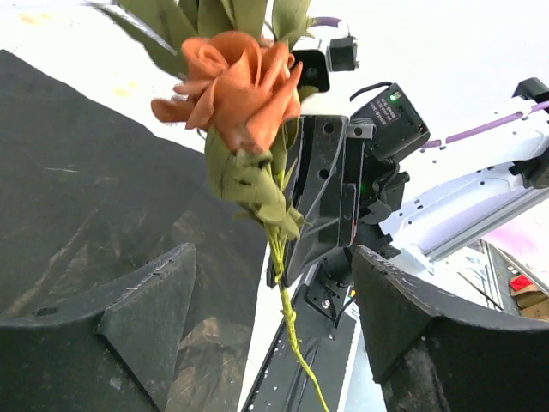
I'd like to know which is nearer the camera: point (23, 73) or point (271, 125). Point (271, 125)
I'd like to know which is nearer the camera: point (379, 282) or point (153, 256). Point (379, 282)
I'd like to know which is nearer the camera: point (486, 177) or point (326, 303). Point (486, 177)
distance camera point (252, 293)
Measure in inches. 20.0 in
